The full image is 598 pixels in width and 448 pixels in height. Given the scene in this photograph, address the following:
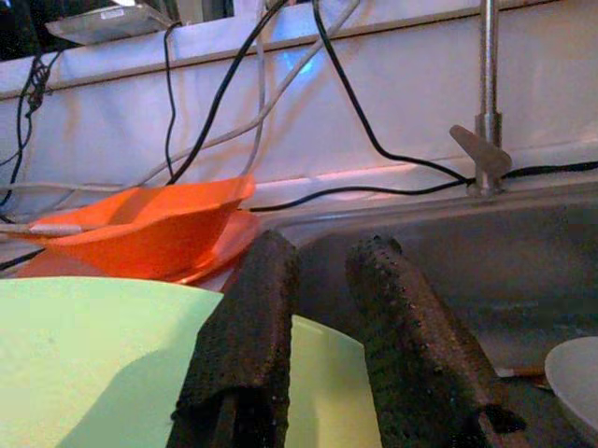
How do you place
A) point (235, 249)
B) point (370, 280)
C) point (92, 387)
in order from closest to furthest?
point (370, 280)
point (92, 387)
point (235, 249)

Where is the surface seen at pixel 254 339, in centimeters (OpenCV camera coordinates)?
(-0.7, 2.0, 6.2)

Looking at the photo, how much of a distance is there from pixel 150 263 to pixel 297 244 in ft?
0.478

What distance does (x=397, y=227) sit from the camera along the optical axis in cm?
40.9

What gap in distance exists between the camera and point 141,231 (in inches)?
10.14

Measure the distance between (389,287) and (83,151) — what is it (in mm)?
563

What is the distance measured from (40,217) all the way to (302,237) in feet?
1.333

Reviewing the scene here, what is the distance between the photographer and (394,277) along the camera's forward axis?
3.02 inches

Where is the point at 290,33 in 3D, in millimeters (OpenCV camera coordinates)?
(-11, -219, 430)

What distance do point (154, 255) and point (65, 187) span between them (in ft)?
1.094

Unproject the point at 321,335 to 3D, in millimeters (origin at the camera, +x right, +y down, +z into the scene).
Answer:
(6, 33, 106)

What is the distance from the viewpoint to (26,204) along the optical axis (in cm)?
55.0

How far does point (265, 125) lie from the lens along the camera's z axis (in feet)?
1.569

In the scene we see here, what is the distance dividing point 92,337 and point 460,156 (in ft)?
1.526

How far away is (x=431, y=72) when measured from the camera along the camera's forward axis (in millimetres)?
448

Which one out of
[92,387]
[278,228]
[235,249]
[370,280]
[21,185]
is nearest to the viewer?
[370,280]

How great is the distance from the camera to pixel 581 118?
1.494 ft

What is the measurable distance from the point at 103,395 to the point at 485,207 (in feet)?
1.298

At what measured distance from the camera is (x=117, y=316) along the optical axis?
0.124m

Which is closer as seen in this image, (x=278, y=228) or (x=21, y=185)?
(x=278, y=228)

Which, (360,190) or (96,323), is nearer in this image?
(96,323)

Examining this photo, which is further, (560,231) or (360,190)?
(360,190)

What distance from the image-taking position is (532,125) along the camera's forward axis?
1.519 feet
